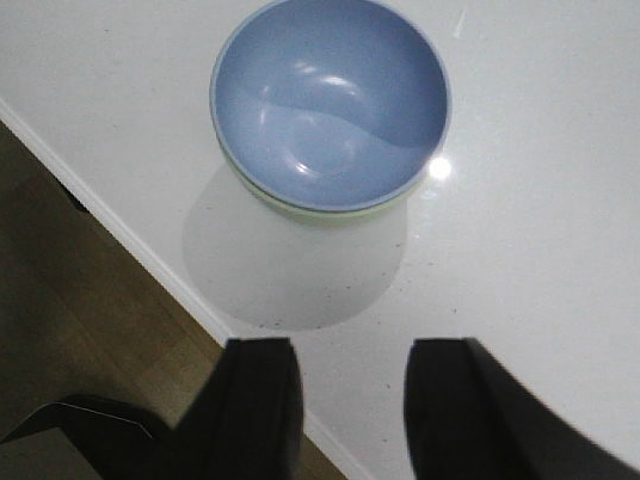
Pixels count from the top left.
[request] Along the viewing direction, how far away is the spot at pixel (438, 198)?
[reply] 39 centimetres
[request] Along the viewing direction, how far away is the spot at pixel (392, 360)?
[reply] 34 centimetres
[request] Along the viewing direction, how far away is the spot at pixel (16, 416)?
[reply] 97 centimetres
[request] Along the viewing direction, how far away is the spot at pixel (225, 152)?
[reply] 32 centimetres
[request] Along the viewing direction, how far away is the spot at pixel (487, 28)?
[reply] 45 centimetres
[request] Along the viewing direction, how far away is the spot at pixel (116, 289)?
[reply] 106 centimetres
